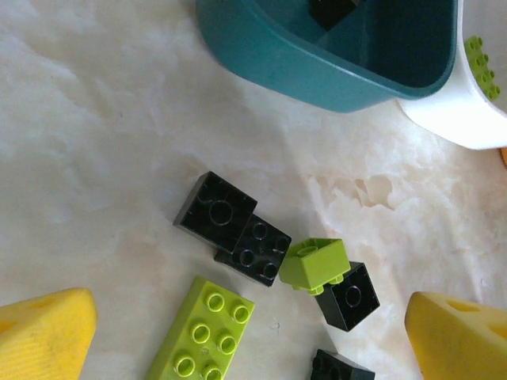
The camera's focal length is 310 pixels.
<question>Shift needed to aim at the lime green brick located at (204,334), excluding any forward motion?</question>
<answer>1 inch to the left, 2 inches down</answer>
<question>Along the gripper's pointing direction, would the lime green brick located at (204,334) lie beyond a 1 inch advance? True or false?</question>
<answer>true</answer>
